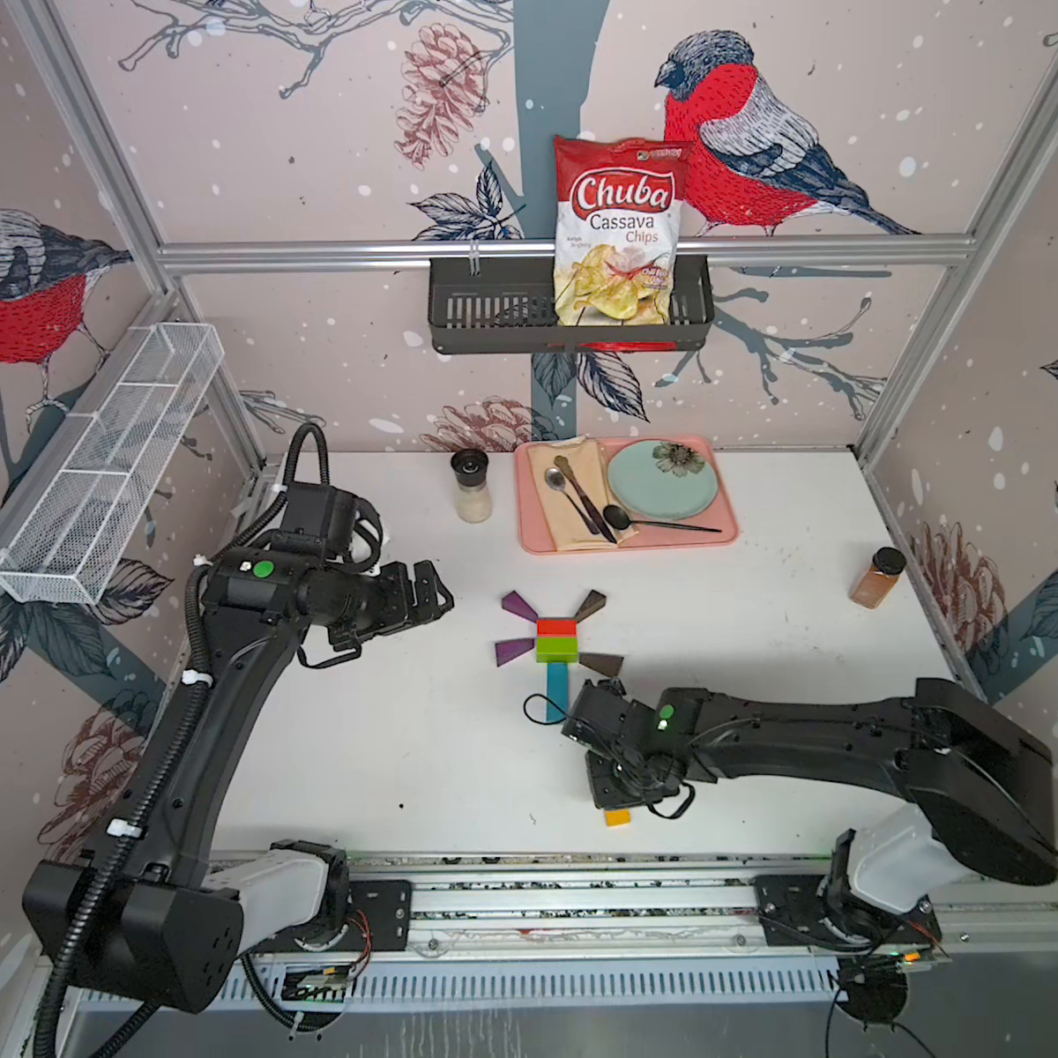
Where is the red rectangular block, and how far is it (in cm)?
(545, 628), 96.6 cm
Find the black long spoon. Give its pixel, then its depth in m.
(615, 516), 1.108 m
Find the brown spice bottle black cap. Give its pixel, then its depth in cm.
(871, 590), 97.6 cm
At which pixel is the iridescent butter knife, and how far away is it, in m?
(606, 531), 1.106 m
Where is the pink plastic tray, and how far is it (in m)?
(595, 495), 1.153 m
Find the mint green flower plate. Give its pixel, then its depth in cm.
(646, 480), 117.4 cm
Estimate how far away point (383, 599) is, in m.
0.657
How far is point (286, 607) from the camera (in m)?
0.487
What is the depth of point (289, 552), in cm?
56.9
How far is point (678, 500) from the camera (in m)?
1.142
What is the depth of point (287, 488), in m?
0.584
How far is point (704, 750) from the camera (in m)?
0.567
